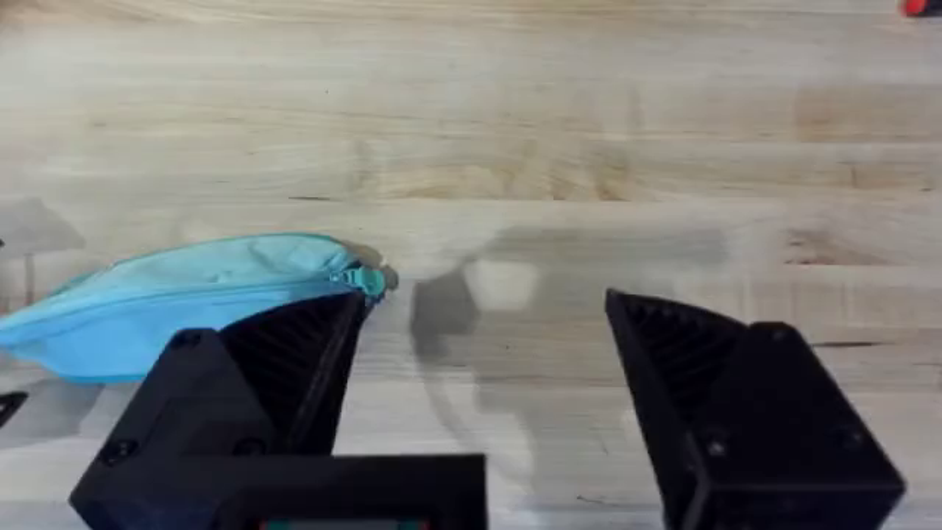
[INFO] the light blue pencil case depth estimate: 33.0 cm
